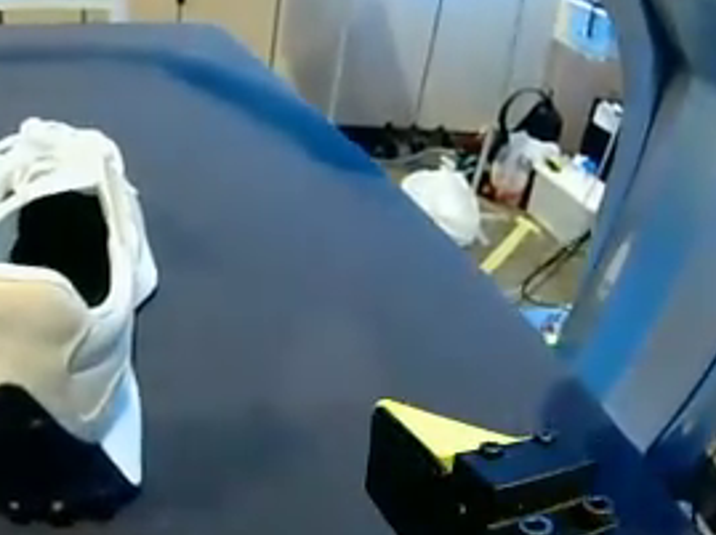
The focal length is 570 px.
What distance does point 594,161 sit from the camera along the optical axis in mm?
2505

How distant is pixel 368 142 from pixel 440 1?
2.465 ft

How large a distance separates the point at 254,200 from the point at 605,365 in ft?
1.656

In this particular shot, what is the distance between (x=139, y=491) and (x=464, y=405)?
0.640ft

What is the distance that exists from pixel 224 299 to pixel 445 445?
29.0cm

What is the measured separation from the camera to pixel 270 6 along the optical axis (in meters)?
2.105

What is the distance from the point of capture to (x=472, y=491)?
0.081m

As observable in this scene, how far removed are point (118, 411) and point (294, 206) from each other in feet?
0.970

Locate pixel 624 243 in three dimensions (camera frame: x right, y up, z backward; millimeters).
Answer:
(346, 19, -665)

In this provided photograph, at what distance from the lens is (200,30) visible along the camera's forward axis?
0.999 meters

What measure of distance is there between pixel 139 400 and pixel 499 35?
8.875ft

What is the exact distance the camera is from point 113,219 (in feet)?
0.775

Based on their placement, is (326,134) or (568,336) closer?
(326,134)

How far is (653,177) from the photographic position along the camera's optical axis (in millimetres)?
618

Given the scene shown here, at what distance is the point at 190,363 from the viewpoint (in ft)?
1.023

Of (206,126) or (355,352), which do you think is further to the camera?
(206,126)

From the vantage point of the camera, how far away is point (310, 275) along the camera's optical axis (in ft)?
1.358

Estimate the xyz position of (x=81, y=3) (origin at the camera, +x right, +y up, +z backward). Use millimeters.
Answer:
(-819, 819, -1443)

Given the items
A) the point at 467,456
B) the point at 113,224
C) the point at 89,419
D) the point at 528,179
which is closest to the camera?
the point at 467,456

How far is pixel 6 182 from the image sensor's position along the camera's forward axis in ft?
0.743

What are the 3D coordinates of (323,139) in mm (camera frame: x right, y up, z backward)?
(-38, 146, -639)

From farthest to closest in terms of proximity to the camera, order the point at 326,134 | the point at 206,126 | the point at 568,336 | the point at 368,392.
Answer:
1. the point at 568,336
2. the point at 326,134
3. the point at 206,126
4. the point at 368,392

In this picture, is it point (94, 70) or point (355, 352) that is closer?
point (355, 352)
